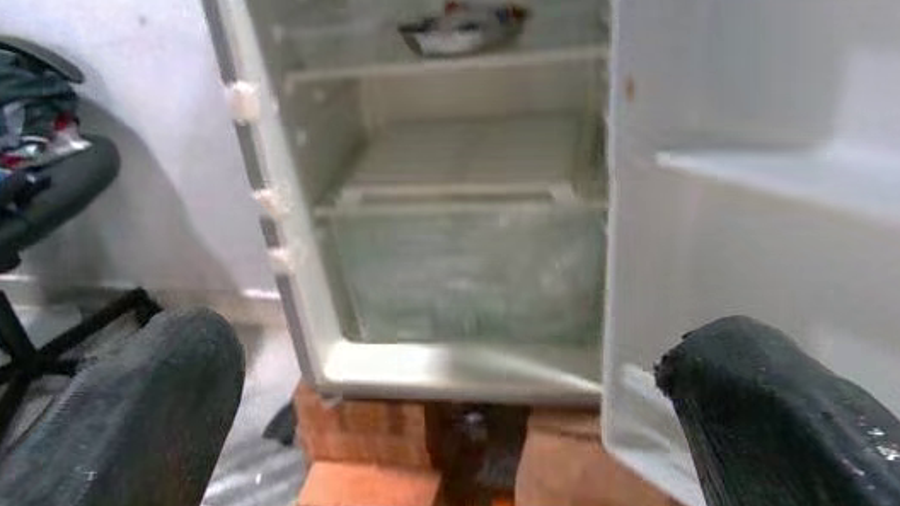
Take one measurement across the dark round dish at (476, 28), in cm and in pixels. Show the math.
Actual size ≈ 14.4 cm
Edge pixels: (398, 28), (524, 28)
Size in the image = 524 - 398 = 126 px
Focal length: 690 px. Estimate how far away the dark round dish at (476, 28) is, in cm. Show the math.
Depth = focal length × actual size / size in the image = 690 × 14.4 / 126 = 78.9 cm
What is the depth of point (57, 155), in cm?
119.7
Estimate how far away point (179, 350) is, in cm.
8.4
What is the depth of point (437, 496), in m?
1.00
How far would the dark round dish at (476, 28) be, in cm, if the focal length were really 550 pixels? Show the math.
Depth = focal length × actual size / size in the image = 550 × 14.4 / 126 = 62.9 cm
